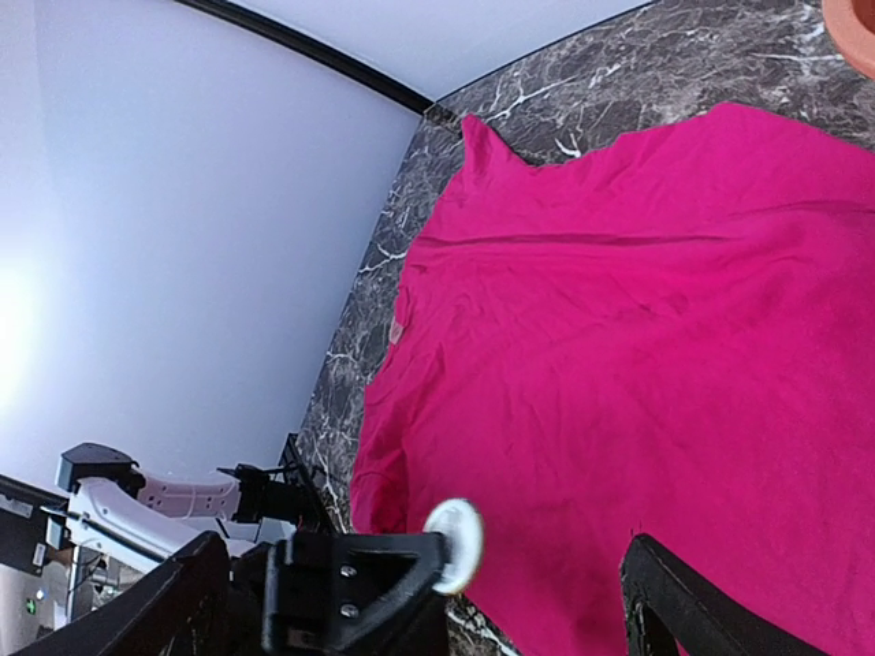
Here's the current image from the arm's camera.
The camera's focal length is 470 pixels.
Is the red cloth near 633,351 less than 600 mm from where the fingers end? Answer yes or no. yes
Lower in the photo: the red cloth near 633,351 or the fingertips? the fingertips
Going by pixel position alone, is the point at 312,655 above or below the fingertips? below
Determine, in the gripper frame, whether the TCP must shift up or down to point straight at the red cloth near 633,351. down
